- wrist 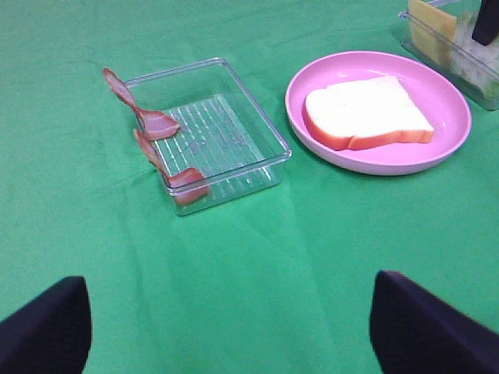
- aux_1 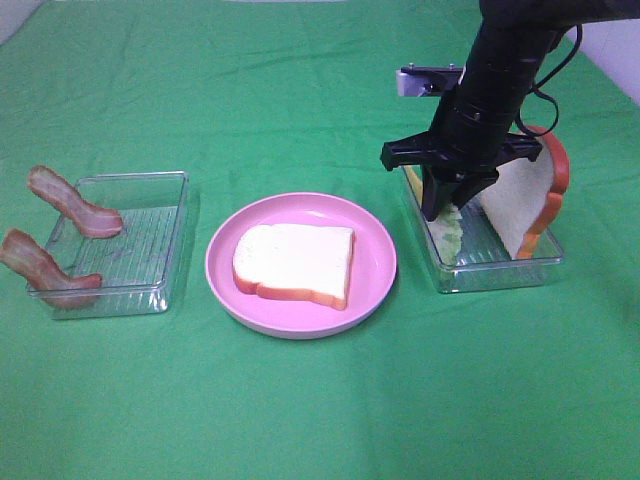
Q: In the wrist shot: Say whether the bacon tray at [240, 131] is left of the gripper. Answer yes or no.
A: no
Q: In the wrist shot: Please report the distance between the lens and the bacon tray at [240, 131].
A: ~52.5 cm
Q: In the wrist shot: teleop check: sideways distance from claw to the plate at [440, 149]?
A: 24.2 cm to the right
